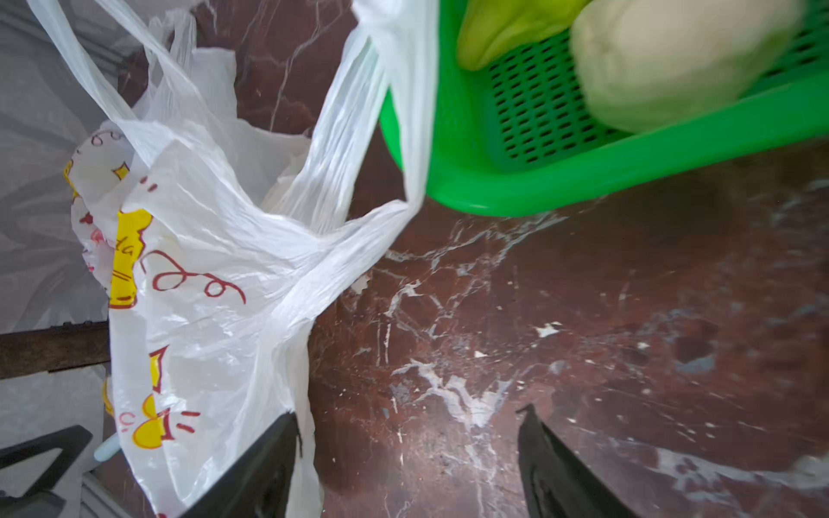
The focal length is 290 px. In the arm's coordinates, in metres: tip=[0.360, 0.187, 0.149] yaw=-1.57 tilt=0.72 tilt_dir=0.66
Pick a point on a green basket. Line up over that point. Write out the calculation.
Green basket: pixel (525, 157)
Spot straight below the gripper: (493, 349)
Offset right in the image ≈ 0.026 m
Offset up in the image ≈ 0.127 m
Image right, in the arm's axes = (cos(yaw), sin(yaw)) = (cos(-1.57), sin(-1.57)) = (0.001, -1.000)
Image up, in the arm's axes = (-sin(yaw), cos(yaw)) = (1.000, 0.001)
Move = offset right × image right + offset up × image up = 0.026 × (0.001, -1.000) + 0.127 × (1.000, 0.001) = (0.127, -0.026) m
Target = tip + move = (0.360, 0.187) + (0.127, -0.026) = (0.487, 0.161) m
Distance to move = √(0.127² + (-0.026)²) = 0.130 m
Lined up to begin with (within 0.02 m)? 0.130 ≥ 0.02, so no
